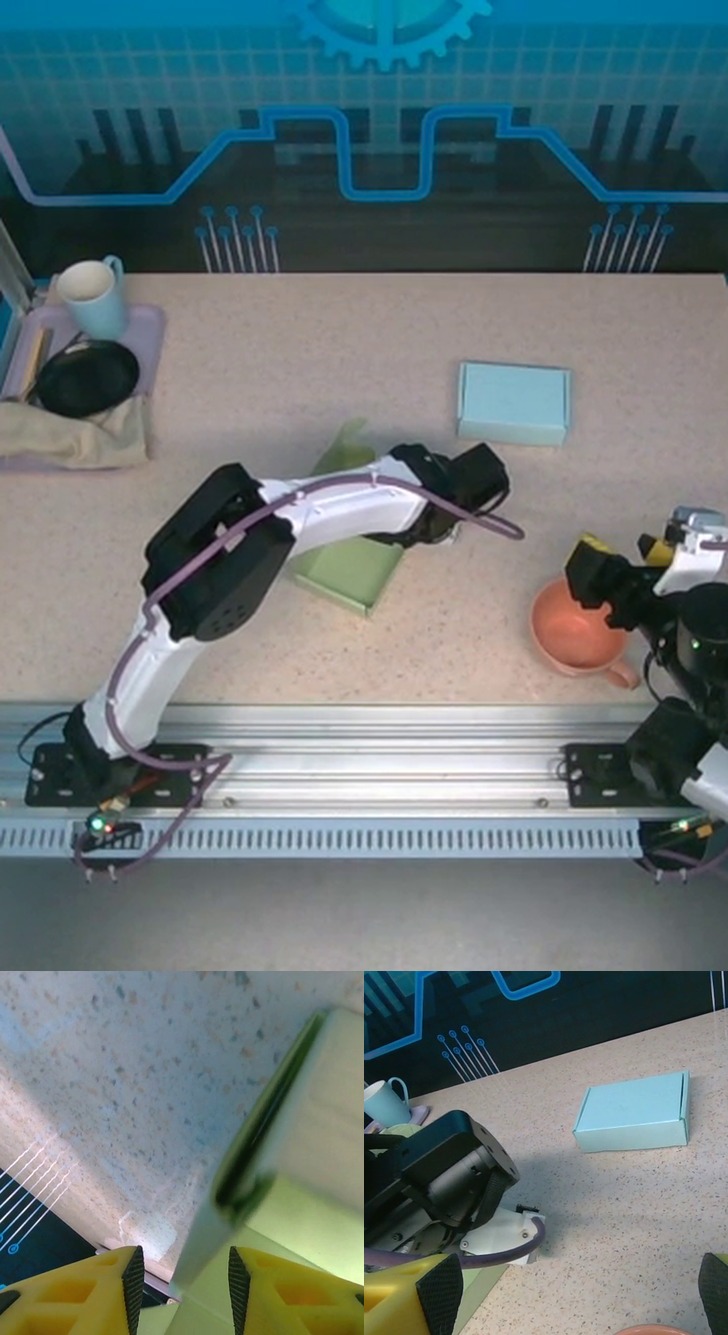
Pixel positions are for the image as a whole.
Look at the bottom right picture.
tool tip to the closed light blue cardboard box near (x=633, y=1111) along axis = 33.2 centimeters.
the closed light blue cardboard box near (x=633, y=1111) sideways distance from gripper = 7.4 centimeters right.
